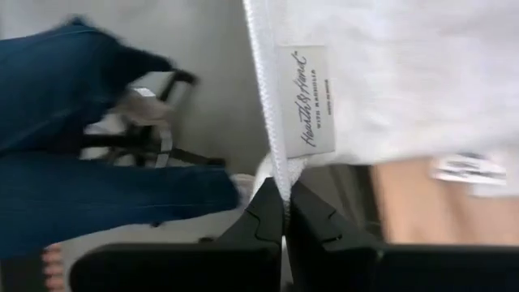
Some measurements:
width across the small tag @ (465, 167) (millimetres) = 26
